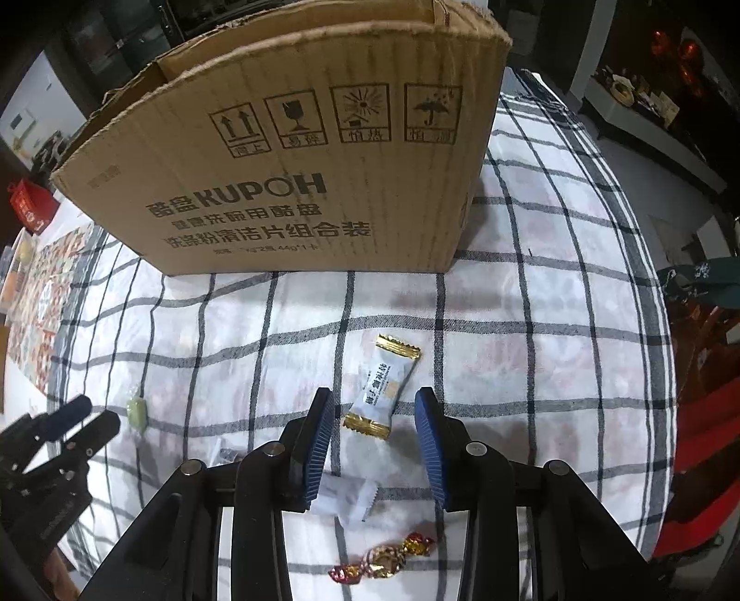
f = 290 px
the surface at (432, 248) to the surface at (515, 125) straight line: 237 mm
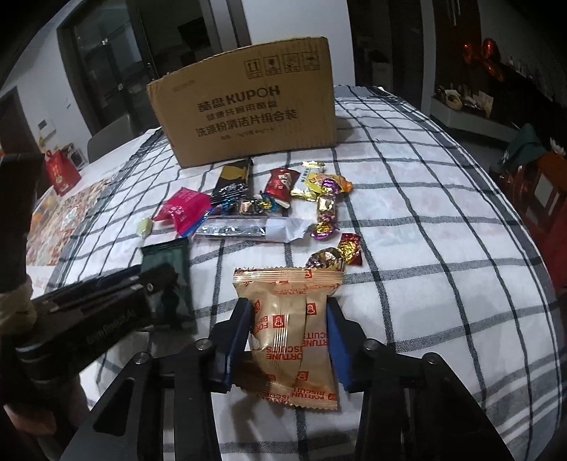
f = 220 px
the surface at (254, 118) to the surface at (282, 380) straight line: 269 mm
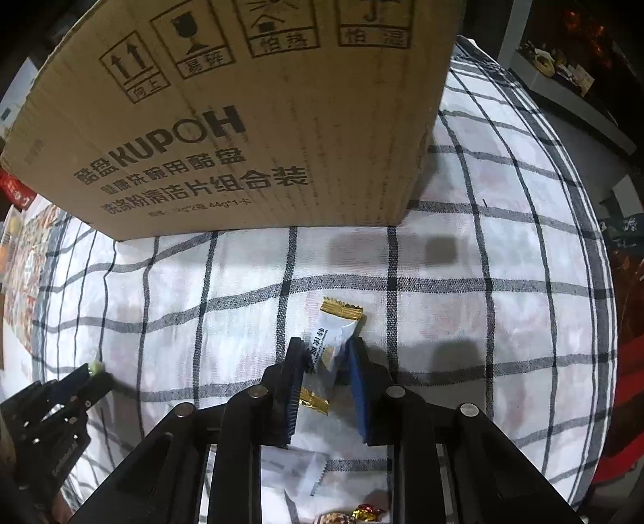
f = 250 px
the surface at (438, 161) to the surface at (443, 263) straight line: 80 mm
